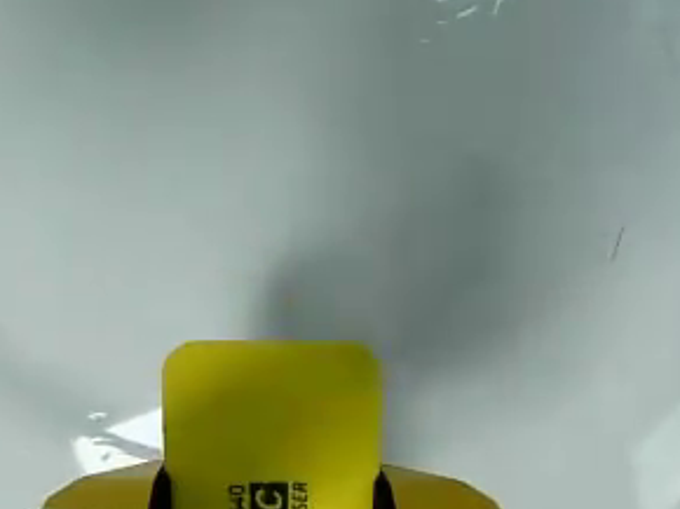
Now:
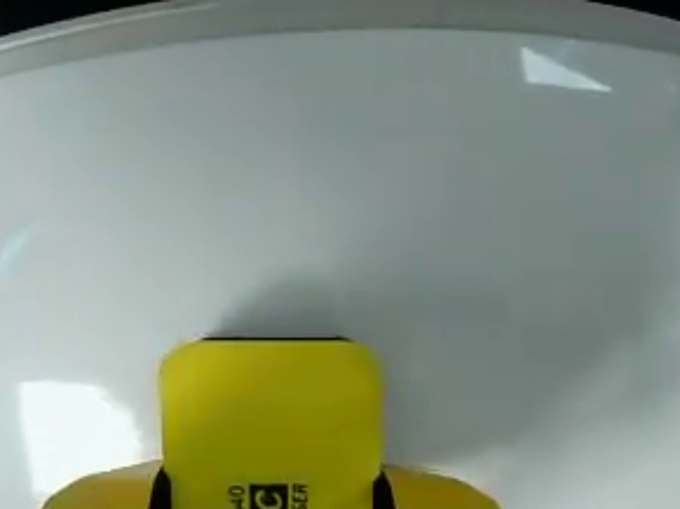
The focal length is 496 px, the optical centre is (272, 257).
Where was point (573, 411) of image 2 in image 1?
out of view
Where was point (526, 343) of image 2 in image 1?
out of view
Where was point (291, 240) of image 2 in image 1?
out of view
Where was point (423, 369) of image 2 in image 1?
out of view
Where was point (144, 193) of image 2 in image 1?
out of view
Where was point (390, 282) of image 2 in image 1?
out of view
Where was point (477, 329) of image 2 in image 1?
out of view
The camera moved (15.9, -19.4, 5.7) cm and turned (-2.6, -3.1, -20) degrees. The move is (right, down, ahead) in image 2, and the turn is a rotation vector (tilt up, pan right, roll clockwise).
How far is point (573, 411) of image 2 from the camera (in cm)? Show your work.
Same point in image 1: out of view, so can't triangulate
Estimated depth ≈ 12.5 cm
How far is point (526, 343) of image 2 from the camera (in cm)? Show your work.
Same point in image 1: out of view, so can't triangulate
Estimated depth ≈ 12.8 cm
